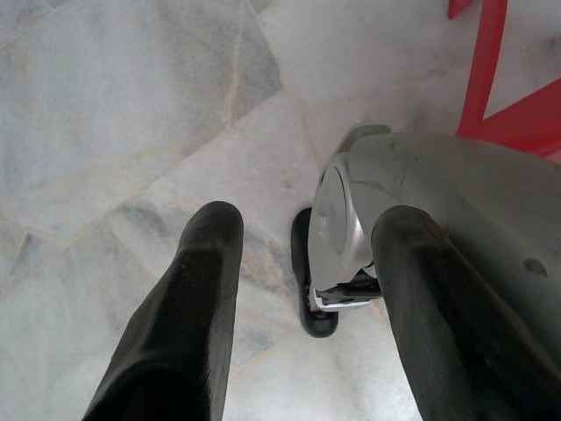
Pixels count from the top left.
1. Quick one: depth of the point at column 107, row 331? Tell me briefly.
Close to 22.9 inches.
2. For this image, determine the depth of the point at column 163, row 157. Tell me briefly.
Looks like 23.2 inches.
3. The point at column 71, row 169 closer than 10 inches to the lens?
Nope
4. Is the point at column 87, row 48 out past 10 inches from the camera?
Yep
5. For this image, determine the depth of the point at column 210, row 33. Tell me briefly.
23.3 inches.
